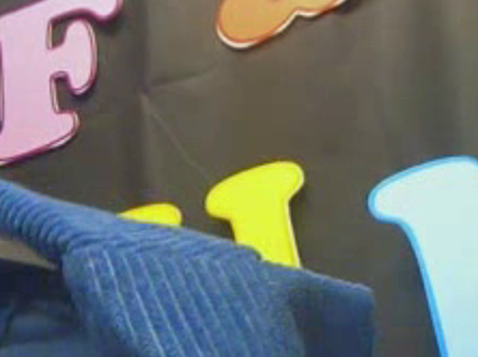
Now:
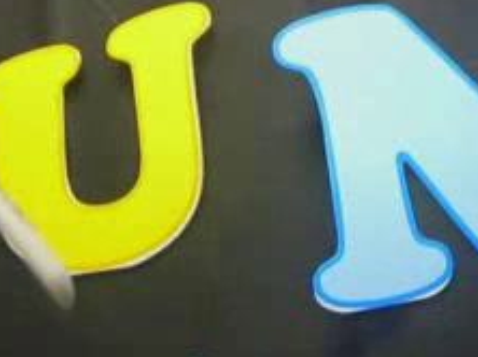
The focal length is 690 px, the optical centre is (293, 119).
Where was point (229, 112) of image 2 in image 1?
[330, 261]
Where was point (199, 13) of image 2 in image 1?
[291, 172]
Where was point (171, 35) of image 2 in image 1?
[267, 193]
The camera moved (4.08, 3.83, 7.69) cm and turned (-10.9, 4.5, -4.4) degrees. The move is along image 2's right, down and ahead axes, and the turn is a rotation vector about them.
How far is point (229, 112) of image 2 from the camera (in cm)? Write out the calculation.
In image 1: (330, 261)
Lens distortion: too large to triangulate
Depth by eye ≈ 67.9 cm
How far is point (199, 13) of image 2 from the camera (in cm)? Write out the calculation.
In image 1: (291, 172)
Lens distortion: too large to triangulate
Depth by eye ≈ 74.6 cm
